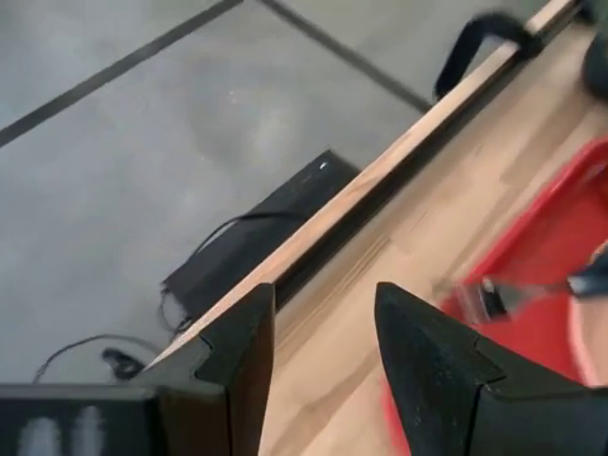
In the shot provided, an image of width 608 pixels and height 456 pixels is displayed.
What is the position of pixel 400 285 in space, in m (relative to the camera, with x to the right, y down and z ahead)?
(0.094, 0.056, 0.400)

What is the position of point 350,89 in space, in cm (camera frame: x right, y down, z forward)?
(18.9, -57.2, 170.0)

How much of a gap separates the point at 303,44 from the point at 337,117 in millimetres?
427

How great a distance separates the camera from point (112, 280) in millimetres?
1283

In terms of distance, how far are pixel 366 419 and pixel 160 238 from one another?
3.775 ft

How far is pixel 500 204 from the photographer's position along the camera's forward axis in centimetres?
44.9

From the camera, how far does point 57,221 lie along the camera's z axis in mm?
1364

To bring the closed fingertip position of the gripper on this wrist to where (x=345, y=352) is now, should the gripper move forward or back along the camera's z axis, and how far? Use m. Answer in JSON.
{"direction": "forward", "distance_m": 0.258}

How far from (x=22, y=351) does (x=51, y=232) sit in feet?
1.28

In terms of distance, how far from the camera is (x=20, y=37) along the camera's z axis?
5.711 ft

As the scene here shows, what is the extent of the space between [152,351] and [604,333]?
3.686 ft

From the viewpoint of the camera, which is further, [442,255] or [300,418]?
[442,255]

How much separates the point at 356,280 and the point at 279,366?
0.11 metres

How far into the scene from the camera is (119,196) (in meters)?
1.42

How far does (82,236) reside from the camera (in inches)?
52.90

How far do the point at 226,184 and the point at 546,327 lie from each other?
1216 millimetres

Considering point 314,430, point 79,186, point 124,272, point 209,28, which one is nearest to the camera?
point 314,430

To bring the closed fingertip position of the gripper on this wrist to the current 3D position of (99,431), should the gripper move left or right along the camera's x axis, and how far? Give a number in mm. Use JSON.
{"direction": "left", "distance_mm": 25}

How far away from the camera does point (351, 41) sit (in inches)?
71.94

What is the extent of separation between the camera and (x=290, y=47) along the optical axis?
70.53 inches

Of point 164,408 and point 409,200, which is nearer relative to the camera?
point 164,408

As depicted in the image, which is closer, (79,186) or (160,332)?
(160,332)

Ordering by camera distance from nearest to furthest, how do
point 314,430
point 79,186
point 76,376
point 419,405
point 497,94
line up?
point 419,405
point 314,430
point 497,94
point 76,376
point 79,186

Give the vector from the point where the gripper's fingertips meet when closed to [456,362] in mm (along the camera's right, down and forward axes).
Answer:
(17, 2, -43)

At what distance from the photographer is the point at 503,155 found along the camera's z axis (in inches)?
18.91

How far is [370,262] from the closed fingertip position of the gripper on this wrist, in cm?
30.5

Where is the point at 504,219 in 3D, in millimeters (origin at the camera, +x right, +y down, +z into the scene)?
(213, -9, 440)
